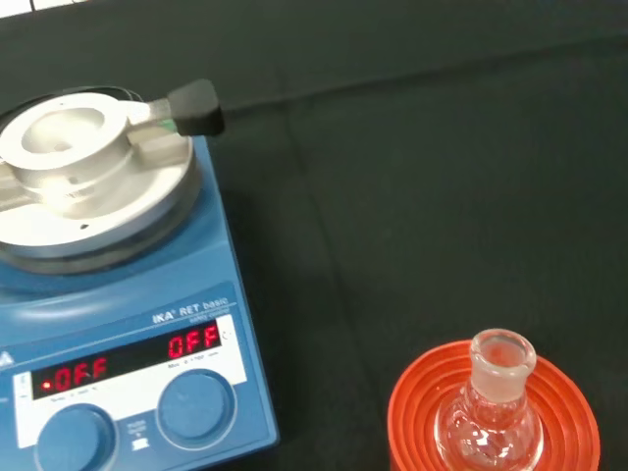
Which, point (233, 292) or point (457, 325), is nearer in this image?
point (233, 292)

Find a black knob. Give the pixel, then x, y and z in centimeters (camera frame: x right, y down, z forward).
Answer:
(195,106), at (-7.5, -8.1, 37.4)

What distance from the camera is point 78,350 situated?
0.333 meters

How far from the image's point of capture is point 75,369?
327mm

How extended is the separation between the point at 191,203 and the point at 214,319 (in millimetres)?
87

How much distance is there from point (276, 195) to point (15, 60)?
0.407 metres

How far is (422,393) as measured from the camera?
299 millimetres

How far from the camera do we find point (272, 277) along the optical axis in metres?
0.423

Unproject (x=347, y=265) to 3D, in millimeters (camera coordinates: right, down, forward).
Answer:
(22, 21, 425)

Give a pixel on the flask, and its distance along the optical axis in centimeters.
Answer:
[492,408], 26.4 centimeters

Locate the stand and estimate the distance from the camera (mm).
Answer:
[565, 418], 288 mm

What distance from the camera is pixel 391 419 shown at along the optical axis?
0.285 meters

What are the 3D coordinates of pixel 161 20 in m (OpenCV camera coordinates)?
(-0.188, -0.262, 0.730)

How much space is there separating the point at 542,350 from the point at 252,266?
7.88 inches

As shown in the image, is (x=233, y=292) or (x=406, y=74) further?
(x=406, y=74)

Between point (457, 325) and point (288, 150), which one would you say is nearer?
point (457, 325)

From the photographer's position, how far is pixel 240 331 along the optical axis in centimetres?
33.4

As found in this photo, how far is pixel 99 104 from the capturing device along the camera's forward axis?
383 millimetres

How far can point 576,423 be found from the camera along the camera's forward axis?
282 mm

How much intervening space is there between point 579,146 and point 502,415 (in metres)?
0.306
